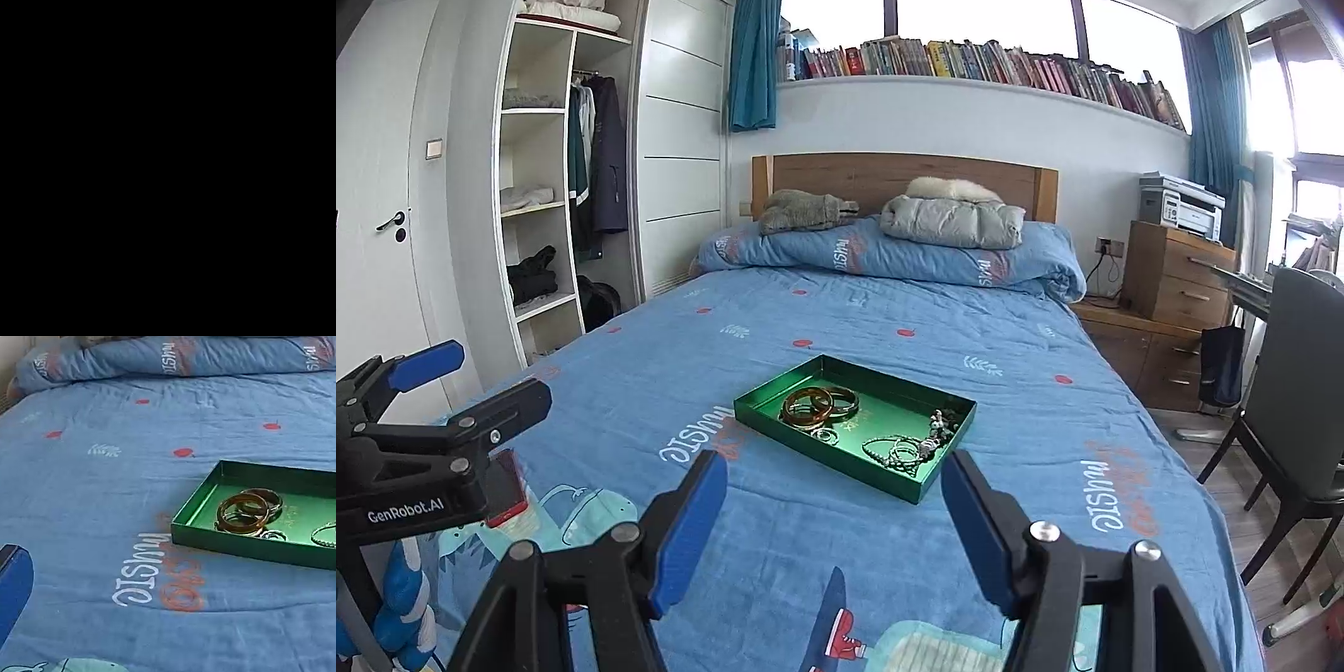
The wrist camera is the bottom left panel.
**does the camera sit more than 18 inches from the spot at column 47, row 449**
Yes.

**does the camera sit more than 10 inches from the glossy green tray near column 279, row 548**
Yes.

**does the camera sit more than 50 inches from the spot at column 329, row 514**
No.

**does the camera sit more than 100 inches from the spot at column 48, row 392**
No.

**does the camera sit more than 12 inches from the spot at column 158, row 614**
Yes.

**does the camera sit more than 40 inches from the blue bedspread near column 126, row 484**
No.

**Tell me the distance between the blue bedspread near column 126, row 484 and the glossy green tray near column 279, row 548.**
13.1 inches.

